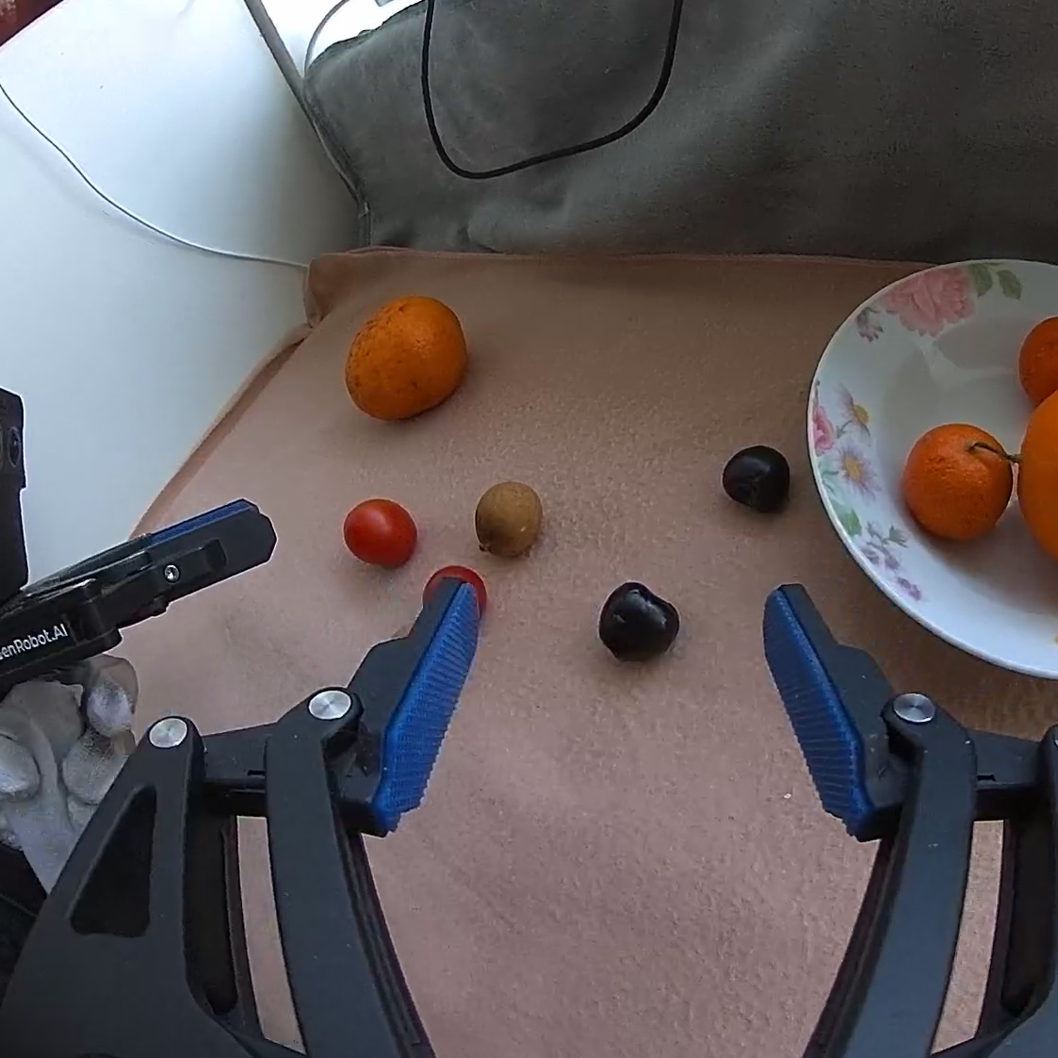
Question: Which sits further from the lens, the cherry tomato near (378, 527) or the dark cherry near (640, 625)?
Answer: The cherry tomato.

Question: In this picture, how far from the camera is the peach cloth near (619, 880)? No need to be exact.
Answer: 13 centimetres.

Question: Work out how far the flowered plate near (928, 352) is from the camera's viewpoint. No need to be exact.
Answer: 20 centimetres.

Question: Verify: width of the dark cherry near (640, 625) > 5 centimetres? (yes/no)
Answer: No.

